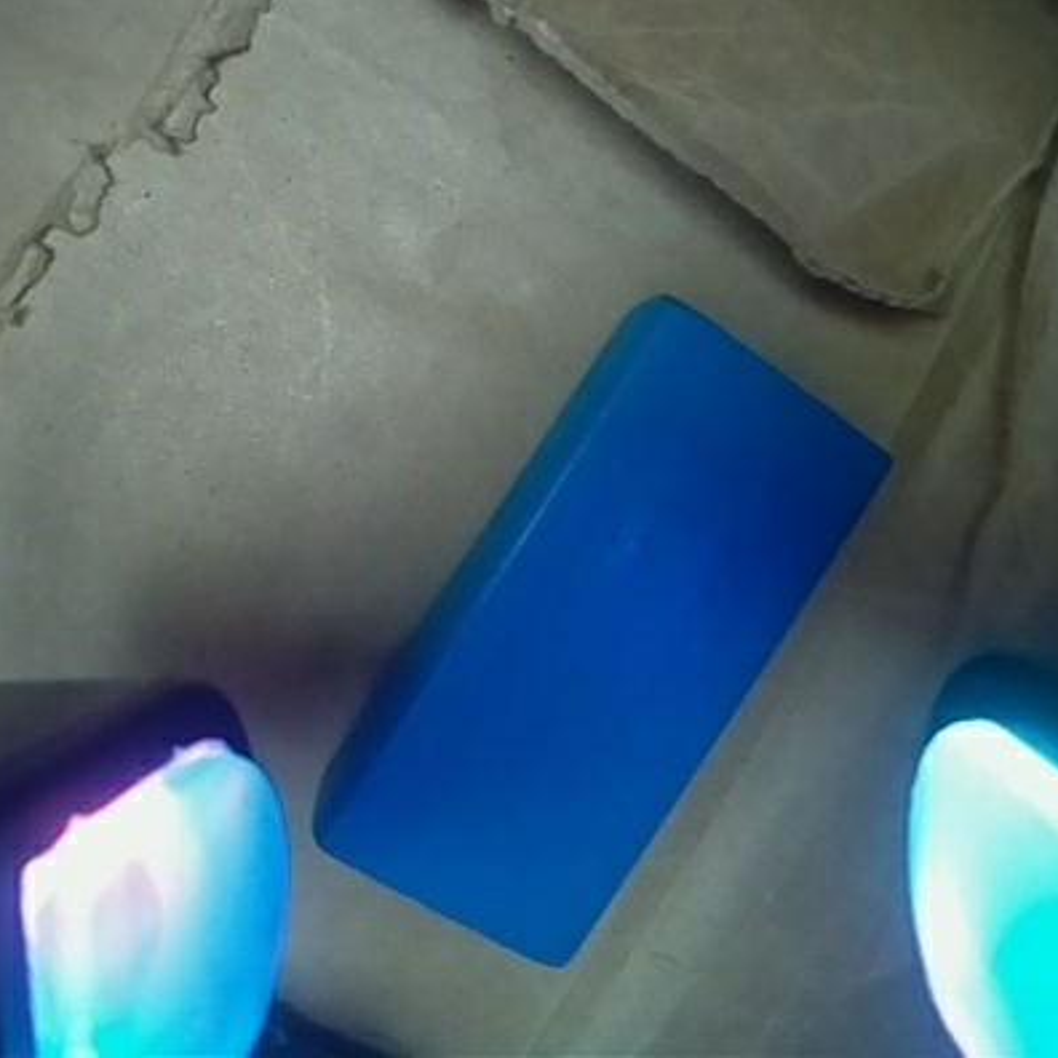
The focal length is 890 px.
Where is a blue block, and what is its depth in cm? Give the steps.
Pixel: (591, 650)
Endpoints: (424, 902), (774, 368)
Size in pixels = sqrt((774 - 424)^2 + (902 - 368)^2) = 638 px
Actual size: about 6.3 cm
Distance = focal length * actual size / size in pixels = 890 * 6.3 / 638 = 8.8 cm
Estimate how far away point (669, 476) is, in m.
0.087
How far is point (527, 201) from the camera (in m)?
0.097
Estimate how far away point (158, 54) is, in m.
0.092
